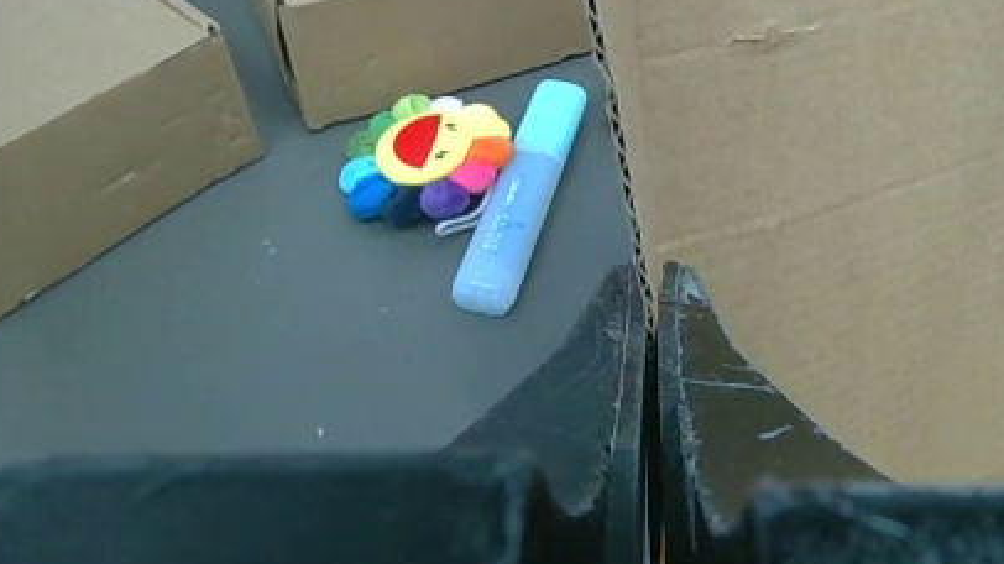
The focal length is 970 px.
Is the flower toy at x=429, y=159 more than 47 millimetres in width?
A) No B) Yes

B

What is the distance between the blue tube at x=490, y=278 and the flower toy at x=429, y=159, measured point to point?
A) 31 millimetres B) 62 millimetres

B

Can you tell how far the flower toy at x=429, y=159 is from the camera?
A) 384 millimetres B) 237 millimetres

A

